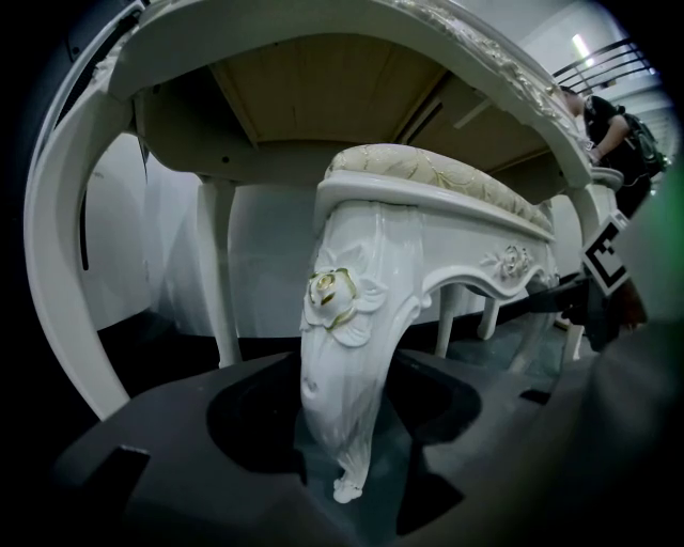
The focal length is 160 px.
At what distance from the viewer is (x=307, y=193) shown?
412mm

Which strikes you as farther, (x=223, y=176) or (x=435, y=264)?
(x=223, y=176)

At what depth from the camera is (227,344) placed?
0.349 m

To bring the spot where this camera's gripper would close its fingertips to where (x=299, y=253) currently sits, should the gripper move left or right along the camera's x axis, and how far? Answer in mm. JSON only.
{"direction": "left", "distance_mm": 129}

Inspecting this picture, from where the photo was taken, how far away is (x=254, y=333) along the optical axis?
44.8 centimetres

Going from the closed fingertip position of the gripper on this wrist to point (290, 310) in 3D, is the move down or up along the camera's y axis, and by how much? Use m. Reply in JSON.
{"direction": "down", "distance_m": 0.056}

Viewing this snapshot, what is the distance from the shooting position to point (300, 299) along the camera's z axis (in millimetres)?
453

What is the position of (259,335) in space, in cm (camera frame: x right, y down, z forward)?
(-26.3, 19.6, 45.0)

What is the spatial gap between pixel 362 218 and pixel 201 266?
43.5cm

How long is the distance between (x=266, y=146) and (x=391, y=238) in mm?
436

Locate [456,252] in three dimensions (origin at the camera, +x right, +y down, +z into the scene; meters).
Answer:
(0.060, -0.011, 0.076)

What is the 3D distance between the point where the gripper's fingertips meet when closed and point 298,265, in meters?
0.362

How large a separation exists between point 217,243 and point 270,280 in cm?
17.1

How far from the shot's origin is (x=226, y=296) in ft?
1.146

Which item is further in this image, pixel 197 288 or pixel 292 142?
pixel 197 288

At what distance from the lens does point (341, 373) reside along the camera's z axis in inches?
2.47

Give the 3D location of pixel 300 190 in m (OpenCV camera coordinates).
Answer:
(-0.118, -0.225, 0.407)

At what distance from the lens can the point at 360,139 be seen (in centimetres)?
30.7

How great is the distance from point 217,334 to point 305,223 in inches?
14.79

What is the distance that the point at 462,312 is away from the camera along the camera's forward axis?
0.566m

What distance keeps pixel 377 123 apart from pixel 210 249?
0.463m

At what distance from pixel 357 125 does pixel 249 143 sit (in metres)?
0.256

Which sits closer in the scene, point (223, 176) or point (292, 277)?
point (223, 176)

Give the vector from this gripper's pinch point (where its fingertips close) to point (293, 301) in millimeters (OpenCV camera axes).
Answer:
(-154, 30, 341)

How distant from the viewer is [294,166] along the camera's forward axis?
1.136ft

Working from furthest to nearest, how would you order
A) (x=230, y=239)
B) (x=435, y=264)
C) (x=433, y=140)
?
(x=230, y=239) > (x=433, y=140) > (x=435, y=264)

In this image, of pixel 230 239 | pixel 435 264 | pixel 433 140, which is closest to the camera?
pixel 435 264
